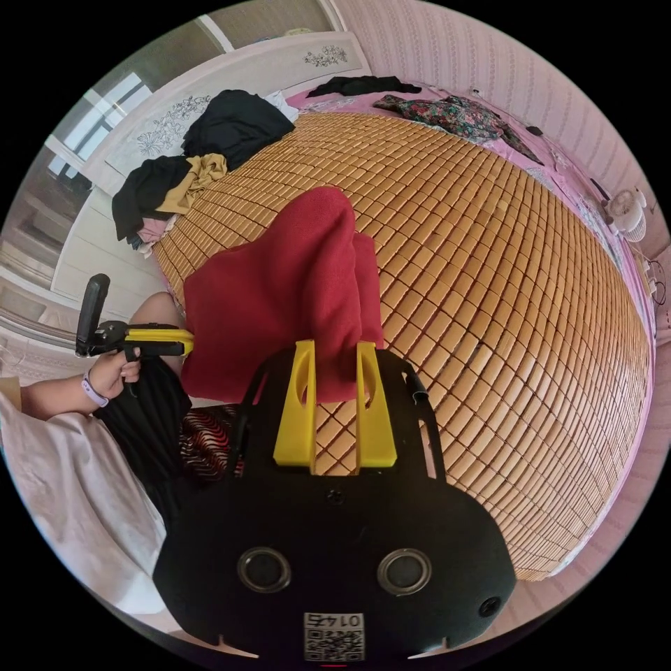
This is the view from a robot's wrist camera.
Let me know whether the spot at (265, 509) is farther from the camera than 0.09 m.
No.
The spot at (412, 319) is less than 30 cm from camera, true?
Yes.
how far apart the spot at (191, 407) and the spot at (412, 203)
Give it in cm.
Approximately 65.9 cm.
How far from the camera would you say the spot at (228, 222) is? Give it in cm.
Approximately 34.7 cm.
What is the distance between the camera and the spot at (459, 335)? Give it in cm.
Approximately 21.9 cm.
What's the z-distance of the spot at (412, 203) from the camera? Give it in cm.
Approximately 27.1 cm.
